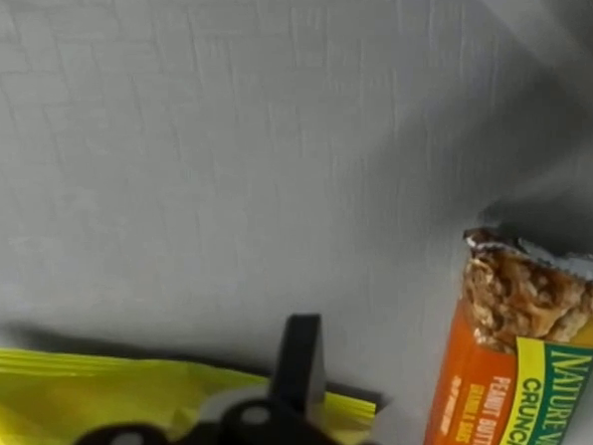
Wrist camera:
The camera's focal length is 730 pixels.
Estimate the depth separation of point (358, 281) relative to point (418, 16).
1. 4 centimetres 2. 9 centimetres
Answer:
1
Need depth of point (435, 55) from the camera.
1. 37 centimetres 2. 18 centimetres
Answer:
2
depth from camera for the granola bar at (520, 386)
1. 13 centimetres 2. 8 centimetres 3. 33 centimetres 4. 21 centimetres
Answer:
4
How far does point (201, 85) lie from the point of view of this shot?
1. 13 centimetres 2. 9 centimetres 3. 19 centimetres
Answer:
3
